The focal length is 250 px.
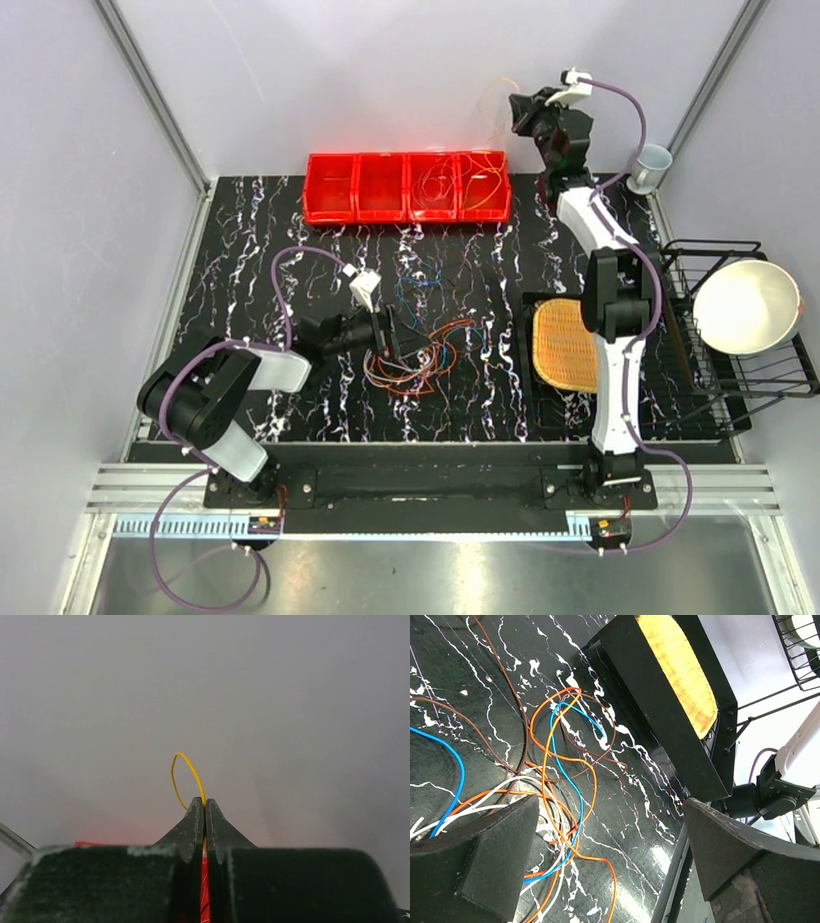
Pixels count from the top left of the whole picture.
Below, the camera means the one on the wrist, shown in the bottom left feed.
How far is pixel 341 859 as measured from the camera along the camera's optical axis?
0.108 feet

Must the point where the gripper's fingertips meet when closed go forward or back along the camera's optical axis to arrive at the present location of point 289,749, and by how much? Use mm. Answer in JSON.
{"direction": "forward", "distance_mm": 67}

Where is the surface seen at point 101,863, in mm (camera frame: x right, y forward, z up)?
(-14, 33, -12)

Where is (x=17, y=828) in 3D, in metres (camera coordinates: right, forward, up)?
(-0.507, 0.659, -0.150)

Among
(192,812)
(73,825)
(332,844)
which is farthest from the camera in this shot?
(73,825)

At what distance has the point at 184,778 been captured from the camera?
0.937ft

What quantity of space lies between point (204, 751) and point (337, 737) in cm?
11.8

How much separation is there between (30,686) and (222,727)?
0.700 ft

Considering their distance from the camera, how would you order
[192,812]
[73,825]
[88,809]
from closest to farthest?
[192,812]
[88,809]
[73,825]

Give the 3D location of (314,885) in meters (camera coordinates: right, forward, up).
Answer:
(0.013, 0.031, -0.014)

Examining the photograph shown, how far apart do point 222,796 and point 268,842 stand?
0.299 ft

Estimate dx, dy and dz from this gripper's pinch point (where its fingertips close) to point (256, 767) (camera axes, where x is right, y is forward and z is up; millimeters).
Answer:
(48, 93, 23)

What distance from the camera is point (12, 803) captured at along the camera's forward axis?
528mm

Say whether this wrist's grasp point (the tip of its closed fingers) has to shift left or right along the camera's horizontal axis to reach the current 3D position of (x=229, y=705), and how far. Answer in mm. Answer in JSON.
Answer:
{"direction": "right", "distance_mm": 20}

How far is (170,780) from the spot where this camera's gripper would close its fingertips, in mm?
153

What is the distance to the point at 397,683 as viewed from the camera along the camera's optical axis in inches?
6.18

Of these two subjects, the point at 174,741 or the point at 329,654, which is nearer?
the point at 329,654

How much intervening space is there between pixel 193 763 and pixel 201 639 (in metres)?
0.124

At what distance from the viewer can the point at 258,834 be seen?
31.4 cm

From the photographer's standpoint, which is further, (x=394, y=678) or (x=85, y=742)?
(x=85, y=742)

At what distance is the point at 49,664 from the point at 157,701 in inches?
4.47

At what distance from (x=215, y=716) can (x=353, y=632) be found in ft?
0.364

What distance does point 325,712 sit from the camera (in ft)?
0.605

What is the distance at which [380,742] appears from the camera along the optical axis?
0.186 meters

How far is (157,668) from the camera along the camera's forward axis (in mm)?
203

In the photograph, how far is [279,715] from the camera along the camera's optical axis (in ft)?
0.647

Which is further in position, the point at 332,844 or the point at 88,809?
the point at 88,809
